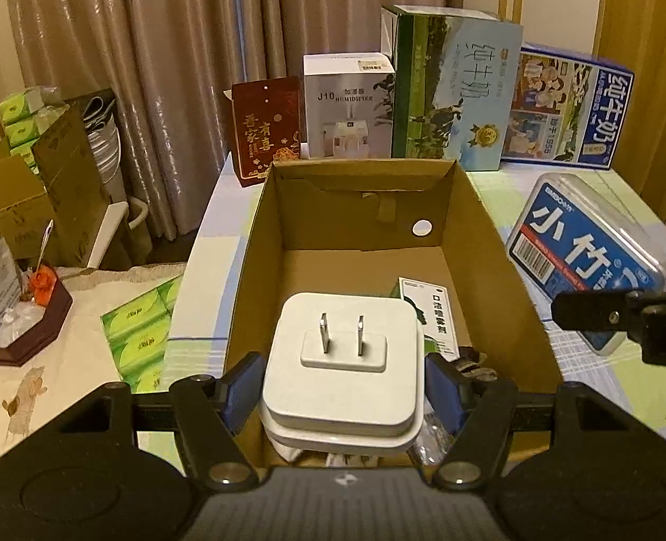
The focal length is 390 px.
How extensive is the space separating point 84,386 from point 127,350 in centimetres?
17.6

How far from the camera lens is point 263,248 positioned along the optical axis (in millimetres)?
379

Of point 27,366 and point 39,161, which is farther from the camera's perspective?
point 39,161

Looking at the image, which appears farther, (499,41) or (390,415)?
(499,41)

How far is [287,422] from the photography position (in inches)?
4.74

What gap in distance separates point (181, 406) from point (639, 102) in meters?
1.047

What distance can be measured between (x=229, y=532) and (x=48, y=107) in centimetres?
139.7

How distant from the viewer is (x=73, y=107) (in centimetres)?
97.4

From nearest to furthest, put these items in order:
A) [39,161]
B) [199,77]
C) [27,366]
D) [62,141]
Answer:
[27,366]
[39,161]
[62,141]
[199,77]

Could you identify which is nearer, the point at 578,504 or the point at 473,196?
the point at 578,504

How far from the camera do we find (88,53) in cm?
119.6

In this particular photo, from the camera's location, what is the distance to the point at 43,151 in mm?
792

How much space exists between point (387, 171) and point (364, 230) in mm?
86

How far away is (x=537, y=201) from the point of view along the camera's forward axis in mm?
182

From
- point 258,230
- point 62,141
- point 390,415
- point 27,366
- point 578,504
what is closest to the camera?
point 578,504

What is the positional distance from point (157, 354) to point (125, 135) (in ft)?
3.844

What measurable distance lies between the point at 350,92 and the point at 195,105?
3.772 feet

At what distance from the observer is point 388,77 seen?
0.528 m

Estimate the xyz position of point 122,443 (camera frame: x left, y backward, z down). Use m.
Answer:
(0.042, -0.064, 0.034)

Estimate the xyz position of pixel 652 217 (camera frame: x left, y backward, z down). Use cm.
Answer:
(-59.6, -55.3, -9.7)

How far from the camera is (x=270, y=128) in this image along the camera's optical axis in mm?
580

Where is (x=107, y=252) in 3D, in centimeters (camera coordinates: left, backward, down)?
(71.3, -109.7, -5.3)

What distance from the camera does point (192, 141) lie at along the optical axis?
1525 mm
